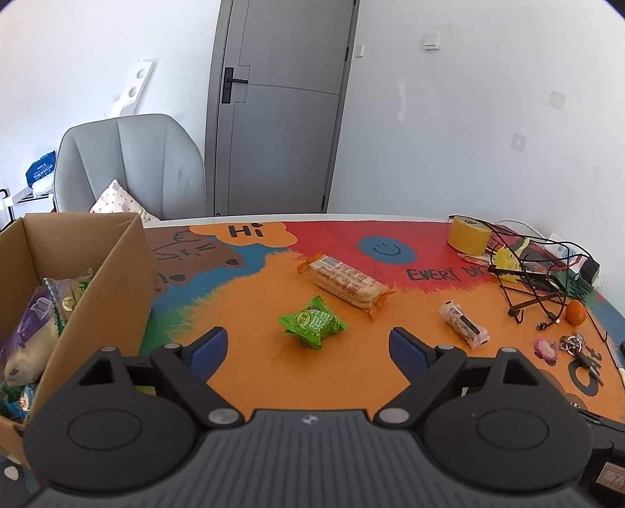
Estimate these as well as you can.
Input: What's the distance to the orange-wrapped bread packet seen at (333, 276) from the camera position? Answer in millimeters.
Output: 316 mm
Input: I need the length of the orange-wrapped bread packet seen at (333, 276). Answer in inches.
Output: 4.0 in
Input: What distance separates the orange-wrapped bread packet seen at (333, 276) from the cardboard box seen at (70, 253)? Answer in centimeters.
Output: 27.8 cm
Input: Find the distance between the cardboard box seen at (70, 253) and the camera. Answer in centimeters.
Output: 21.2 cm
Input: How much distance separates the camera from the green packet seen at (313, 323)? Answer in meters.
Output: 0.242 m
